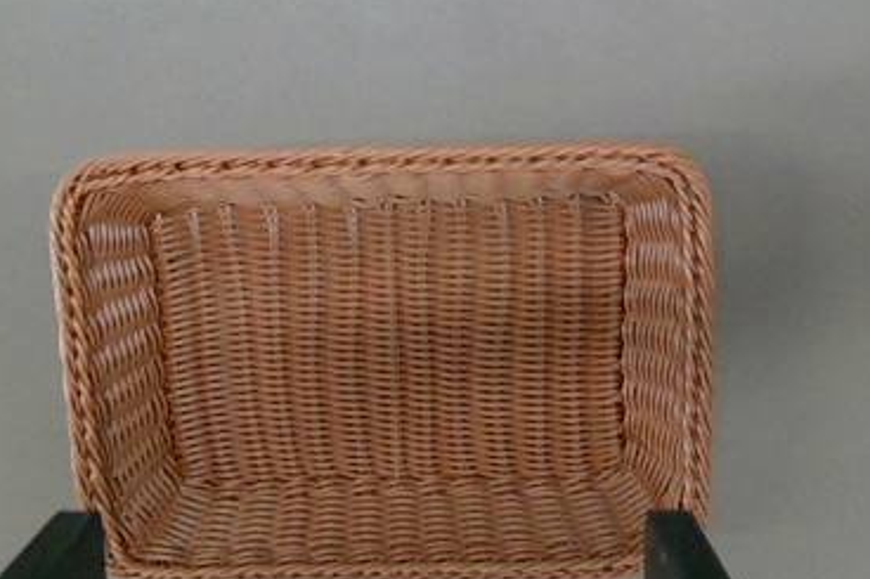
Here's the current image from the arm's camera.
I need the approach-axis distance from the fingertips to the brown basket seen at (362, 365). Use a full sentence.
The fingertips would come level with the brown basket seen at (362, 365) after a forward move of 37.1 cm.
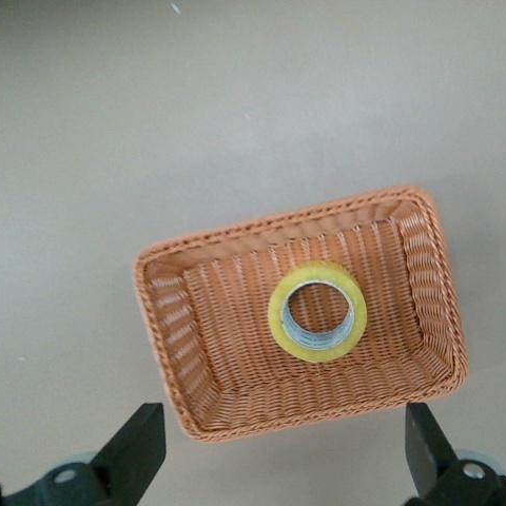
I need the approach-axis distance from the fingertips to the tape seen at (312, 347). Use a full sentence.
The fingertips would come level with the tape seen at (312, 347) after a forward move of 29.8 cm.
